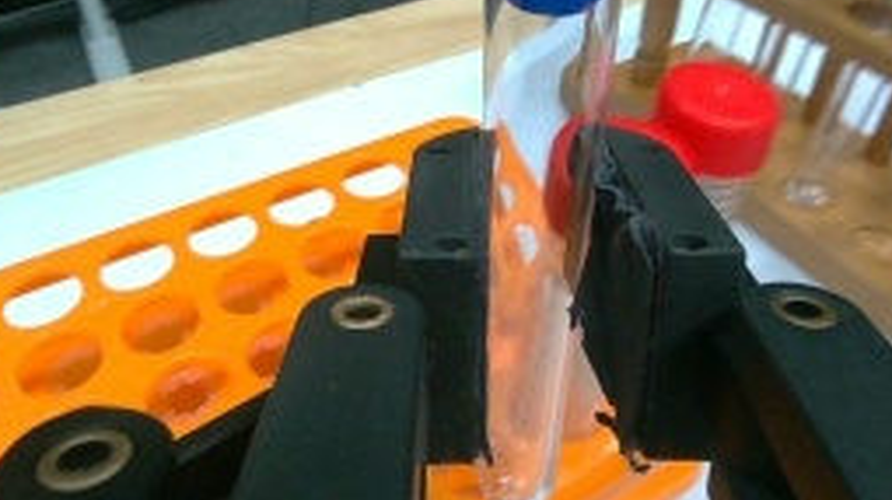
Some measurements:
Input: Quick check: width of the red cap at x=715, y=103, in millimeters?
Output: 19
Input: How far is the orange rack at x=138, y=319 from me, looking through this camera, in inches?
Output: 7.1
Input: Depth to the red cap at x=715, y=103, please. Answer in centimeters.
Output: 12.5
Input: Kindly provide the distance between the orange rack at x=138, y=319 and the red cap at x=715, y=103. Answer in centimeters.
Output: 14.0
